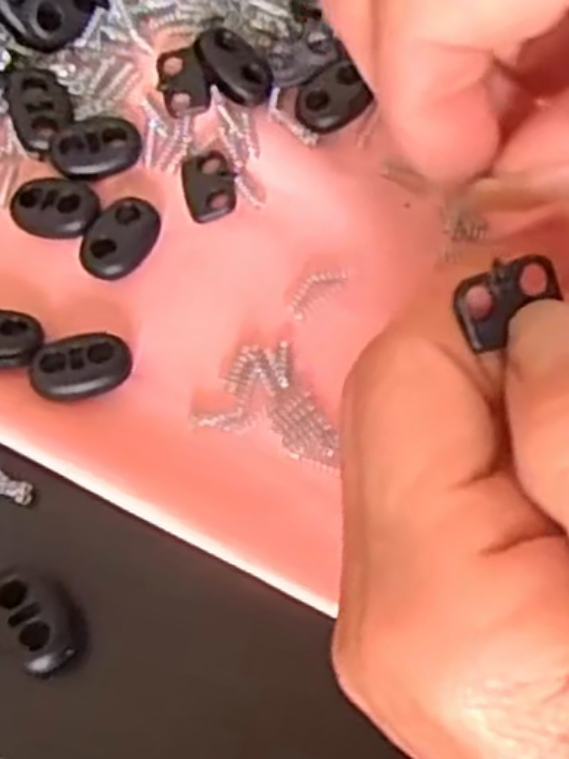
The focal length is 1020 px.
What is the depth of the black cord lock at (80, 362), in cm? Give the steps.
Edge pixels: (29, 380), (131, 353)
Actual size: about 2.3 cm
Apparent size = sqrt((131 - 29)^2 + (380 - 353)^2) = 106 px
Distance = focal length * actual size / apparent size = 1020 * 2.3 / 106 = 22.1 cm
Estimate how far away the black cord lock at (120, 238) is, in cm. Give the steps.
Edge pixels: (147, 201), (92, 276)
Actual size: about 2.2 cm
Apparent size = sqrt((147 - 92)^2 + (276 - 201)^2) = 93 px
Distance = focal length * actual size / apparent size = 1020 * 2.2 / 93 = 24.1 cm
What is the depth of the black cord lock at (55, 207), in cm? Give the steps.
Edge pixels: (9, 207), (100, 207)
Actual size: about 2.2 cm
Apparent size = 100 - 9 = 91 px
Distance = focal length * actual size / apparent size = 1020 * 2.2 / 91 = 24.7 cm
